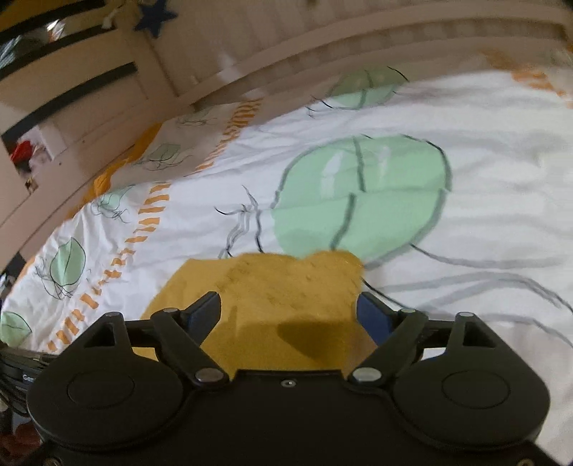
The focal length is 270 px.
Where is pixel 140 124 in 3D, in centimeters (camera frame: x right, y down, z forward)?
(-64.1, -47.7, 95.1)

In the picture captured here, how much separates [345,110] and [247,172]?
284 mm

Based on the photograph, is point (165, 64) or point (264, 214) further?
point (165, 64)

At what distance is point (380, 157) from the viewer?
0.950 feet

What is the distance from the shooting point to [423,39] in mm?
637

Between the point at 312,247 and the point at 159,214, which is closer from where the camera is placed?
the point at 312,247

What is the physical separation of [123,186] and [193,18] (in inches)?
31.46

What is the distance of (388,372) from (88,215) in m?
0.767

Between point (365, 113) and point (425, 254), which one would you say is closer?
point (425, 254)

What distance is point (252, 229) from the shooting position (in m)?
0.334

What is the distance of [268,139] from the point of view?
586 mm

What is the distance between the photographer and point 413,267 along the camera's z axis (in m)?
0.184

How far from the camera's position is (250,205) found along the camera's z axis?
378 mm

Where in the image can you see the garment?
(279, 287)

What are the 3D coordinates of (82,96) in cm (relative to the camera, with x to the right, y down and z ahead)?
(-81.9, -54.9, 70.9)

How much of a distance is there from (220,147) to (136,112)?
59.9cm

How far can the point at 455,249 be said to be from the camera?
6.85 inches

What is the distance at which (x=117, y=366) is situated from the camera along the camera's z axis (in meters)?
0.052
